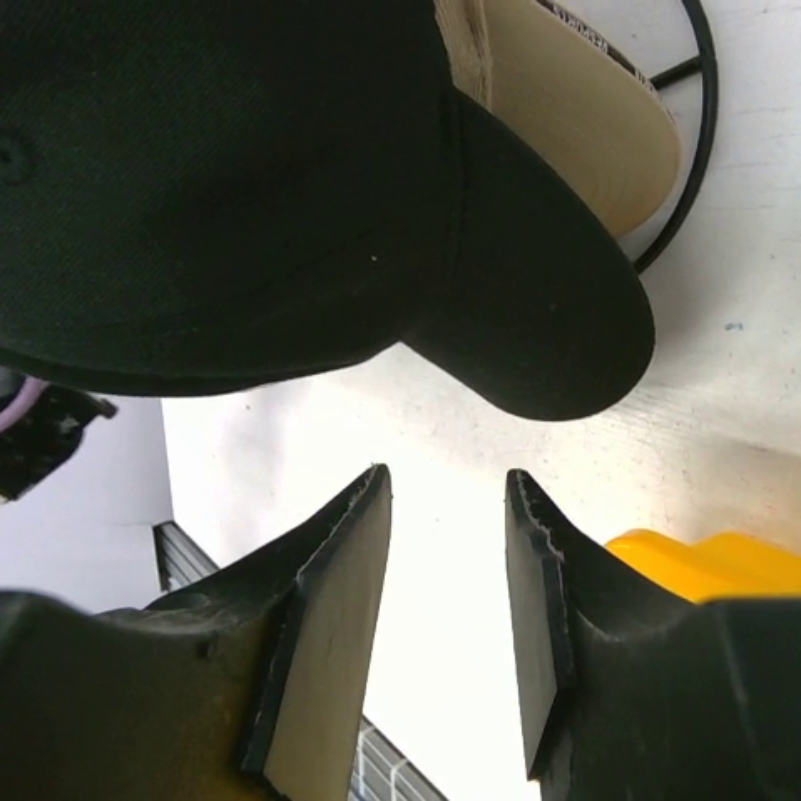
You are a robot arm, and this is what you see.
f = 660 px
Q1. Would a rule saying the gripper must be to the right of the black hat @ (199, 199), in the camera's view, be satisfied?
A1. yes

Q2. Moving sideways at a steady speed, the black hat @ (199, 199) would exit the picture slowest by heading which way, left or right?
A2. right

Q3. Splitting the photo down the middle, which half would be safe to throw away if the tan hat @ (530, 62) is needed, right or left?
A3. left

